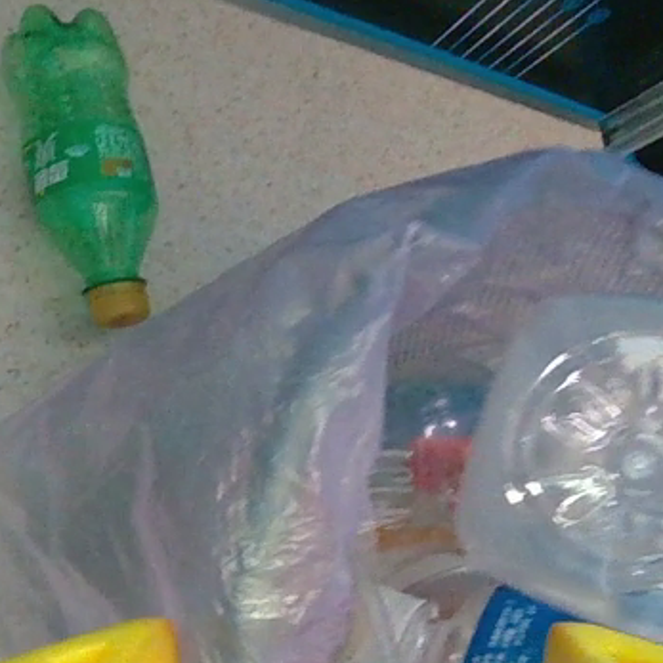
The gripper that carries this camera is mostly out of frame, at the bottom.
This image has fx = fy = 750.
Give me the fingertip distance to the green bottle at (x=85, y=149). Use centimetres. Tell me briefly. I'd put it at 32.6 centimetres.
